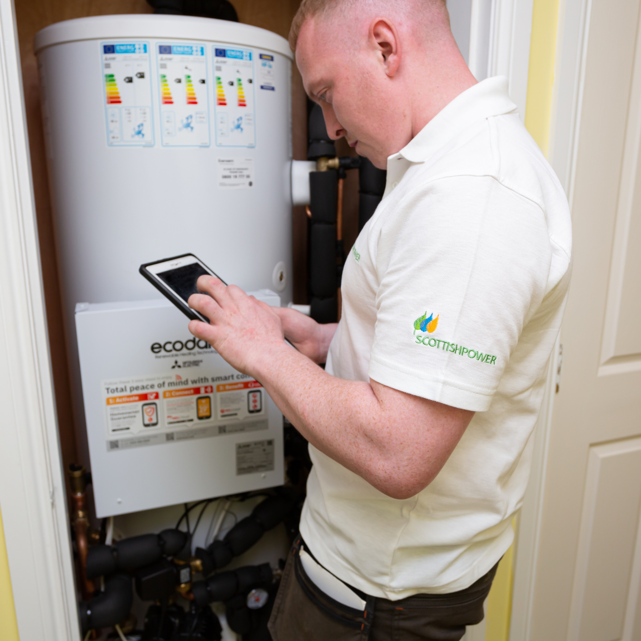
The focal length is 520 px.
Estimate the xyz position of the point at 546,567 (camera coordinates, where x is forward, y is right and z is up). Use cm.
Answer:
(126, 55, -60)

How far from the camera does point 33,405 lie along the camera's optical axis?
77 cm

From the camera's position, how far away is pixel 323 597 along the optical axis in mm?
783

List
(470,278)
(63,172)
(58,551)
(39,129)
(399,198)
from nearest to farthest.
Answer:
(470,278)
(399,198)
(58,551)
(63,172)
(39,129)

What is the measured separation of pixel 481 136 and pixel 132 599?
1.11 metres

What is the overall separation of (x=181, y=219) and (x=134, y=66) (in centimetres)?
28

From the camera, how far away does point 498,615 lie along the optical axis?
49.6 inches

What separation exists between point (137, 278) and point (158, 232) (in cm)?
10

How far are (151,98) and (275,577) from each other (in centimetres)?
116

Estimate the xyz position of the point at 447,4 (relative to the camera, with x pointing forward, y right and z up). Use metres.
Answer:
(1.04, 0.25, 0.63)

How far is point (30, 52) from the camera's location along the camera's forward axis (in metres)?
1.20

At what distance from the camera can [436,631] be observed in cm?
74

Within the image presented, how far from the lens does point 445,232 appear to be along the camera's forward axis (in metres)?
0.49

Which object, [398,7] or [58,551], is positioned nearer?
[398,7]

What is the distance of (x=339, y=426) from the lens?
551 mm

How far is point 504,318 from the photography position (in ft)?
1.63

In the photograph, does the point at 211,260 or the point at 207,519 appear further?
the point at 207,519

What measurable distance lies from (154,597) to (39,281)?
741 millimetres

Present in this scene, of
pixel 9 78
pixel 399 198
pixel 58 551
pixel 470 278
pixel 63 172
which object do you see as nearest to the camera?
pixel 470 278

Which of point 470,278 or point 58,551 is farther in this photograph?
point 58,551

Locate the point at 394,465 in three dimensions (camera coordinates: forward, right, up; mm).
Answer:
(522, 75, -146)

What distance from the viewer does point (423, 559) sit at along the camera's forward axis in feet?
2.34

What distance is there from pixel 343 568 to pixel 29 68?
1.26m
